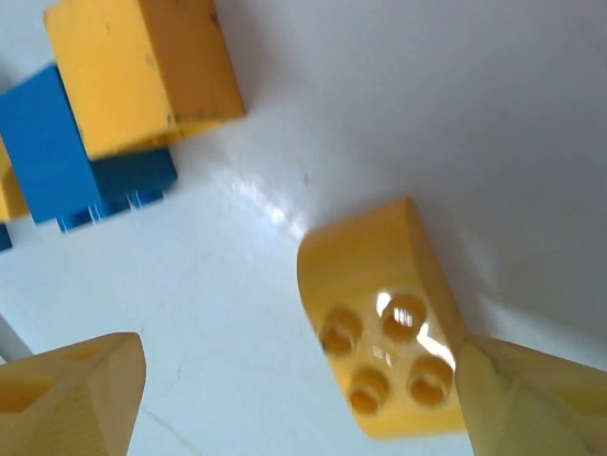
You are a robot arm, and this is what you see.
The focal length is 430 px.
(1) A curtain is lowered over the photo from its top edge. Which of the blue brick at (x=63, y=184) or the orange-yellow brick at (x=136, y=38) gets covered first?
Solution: the orange-yellow brick
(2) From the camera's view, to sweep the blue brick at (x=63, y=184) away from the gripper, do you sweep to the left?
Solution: yes
